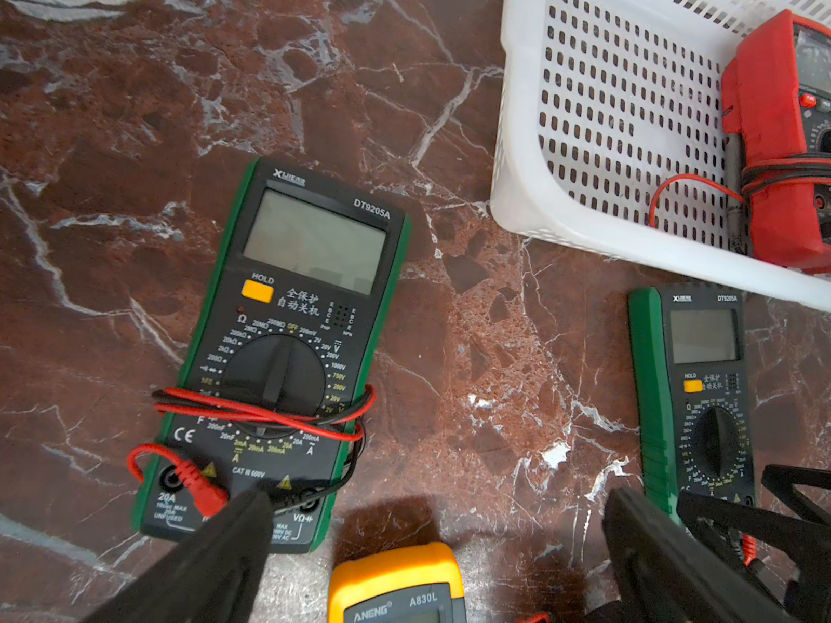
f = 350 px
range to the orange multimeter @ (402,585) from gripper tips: 4.4 inches
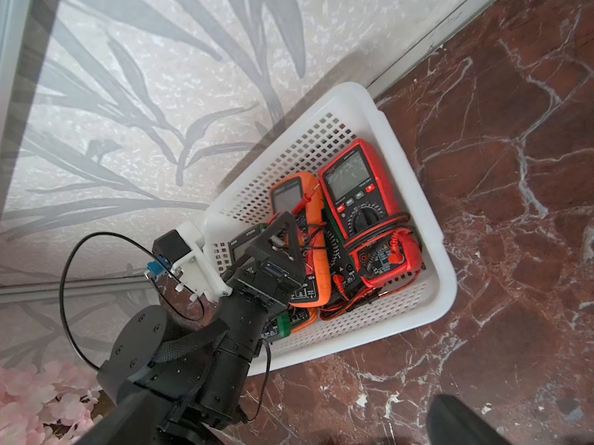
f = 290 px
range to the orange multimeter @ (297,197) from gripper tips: 13.0 inches
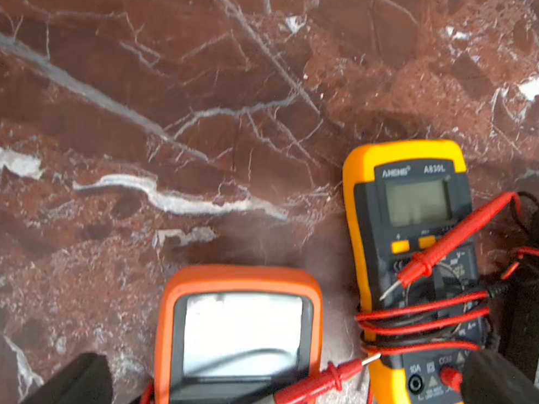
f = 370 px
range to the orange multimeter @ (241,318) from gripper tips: 3.5 inches
